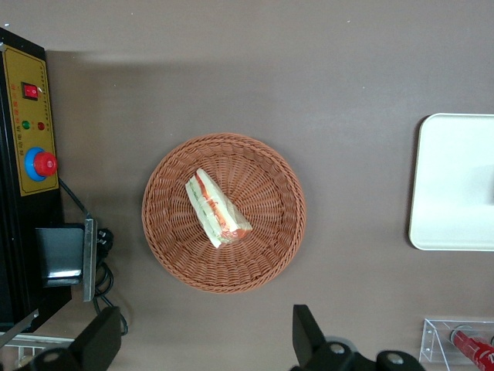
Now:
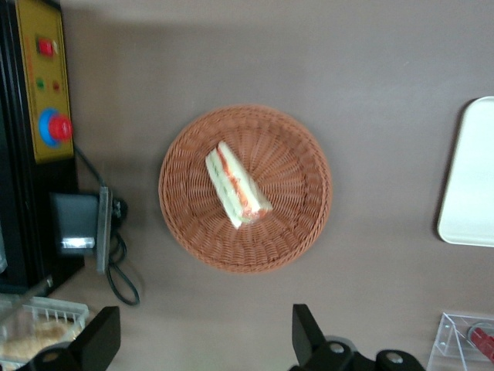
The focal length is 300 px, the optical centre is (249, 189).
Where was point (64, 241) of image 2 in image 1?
[50, 274]
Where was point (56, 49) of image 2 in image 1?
[41, 94]
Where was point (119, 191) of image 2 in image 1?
[104, 221]
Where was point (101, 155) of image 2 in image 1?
[86, 188]
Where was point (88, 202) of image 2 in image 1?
[74, 234]
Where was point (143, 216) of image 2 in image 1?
[129, 244]
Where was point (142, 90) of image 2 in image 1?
[123, 126]
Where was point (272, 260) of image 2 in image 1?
[255, 278]
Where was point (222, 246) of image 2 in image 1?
[207, 268]
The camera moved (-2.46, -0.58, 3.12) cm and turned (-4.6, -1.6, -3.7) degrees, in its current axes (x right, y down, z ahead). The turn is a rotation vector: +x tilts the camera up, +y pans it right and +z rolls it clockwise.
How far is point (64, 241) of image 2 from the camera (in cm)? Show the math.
In image 1: (50, 274)
Lens distortion: small
Corrected for the turn = (50, 274) rotated by (4.6, 1.6, 3.7) degrees = (61, 235)
Shift in y = 235 - 241 = -6 px, too small to triangulate
Estimated depth ≈ 51.0 cm
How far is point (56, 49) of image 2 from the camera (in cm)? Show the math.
In image 1: (41, 94)
Lens distortion: small
Corrected for the turn = (41, 94) rotated by (4.6, 1.6, 3.7) degrees = (54, 56)
Shift in y = 56 - 49 = 7 px, too small to triangulate
Estimated depth ≈ 48.5 cm
